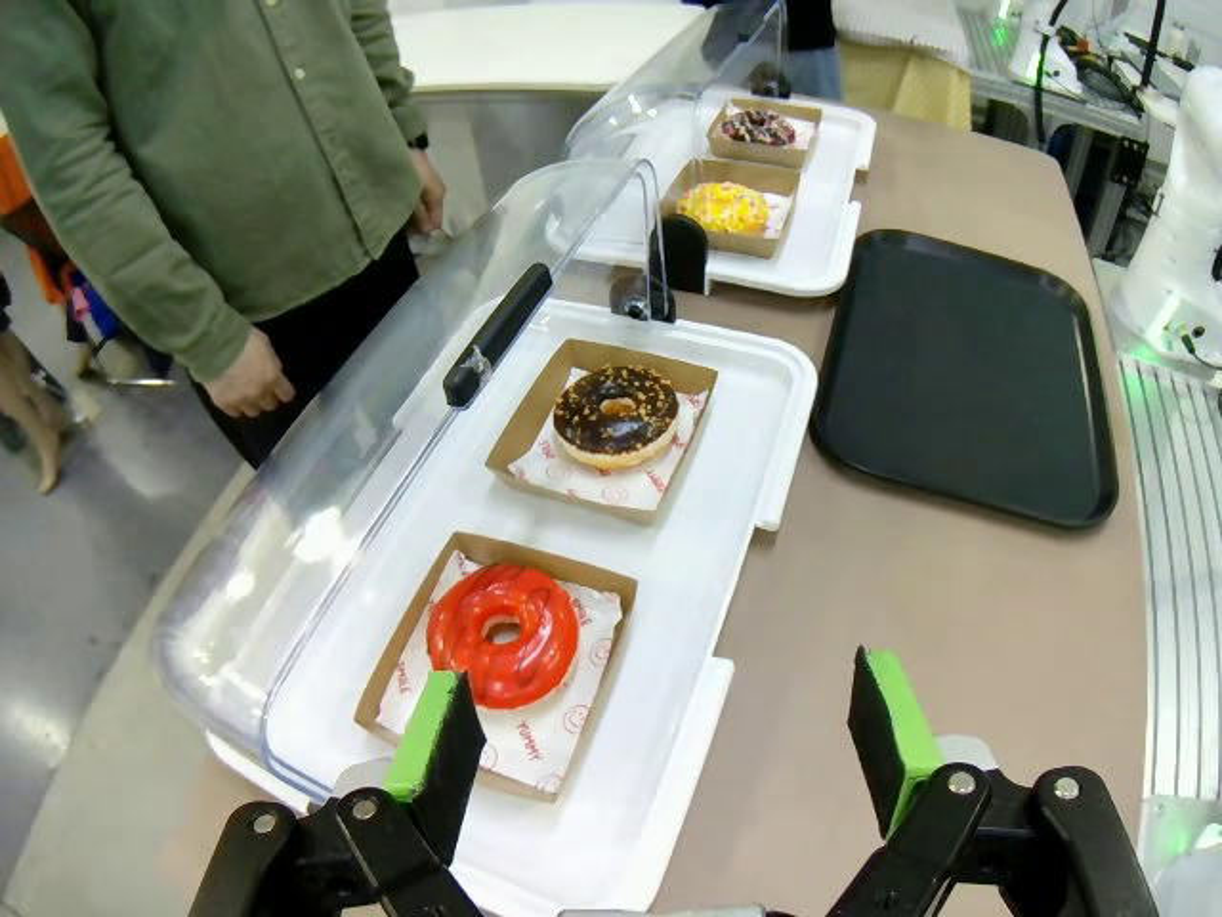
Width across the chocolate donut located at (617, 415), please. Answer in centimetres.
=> 9.0 cm
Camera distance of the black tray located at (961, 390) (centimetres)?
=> 54.2 cm
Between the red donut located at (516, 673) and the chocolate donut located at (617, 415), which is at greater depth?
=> the chocolate donut
